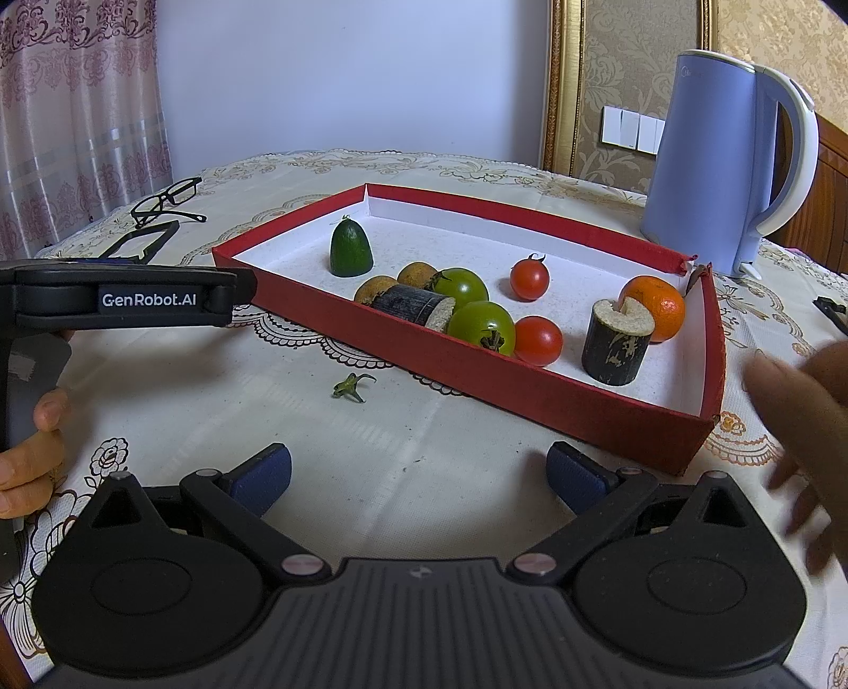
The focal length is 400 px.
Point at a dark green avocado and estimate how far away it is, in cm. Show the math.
Location: (350, 249)
Endpoints: (329, 247), (370, 247)
Apparent span = 370 - 329 = 41 px
True span ≈ 2.9 cm
Depth = focal length * true span / apparent span = 400 * 2.9 / 41 = 28.3 cm
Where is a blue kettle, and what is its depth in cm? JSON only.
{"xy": [721, 159], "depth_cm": 26.0}
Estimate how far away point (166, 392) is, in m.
0.184
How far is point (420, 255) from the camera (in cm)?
30.2
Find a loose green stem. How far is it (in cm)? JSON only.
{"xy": [351, 386], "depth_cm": 18.9}
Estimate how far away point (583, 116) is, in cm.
71.0
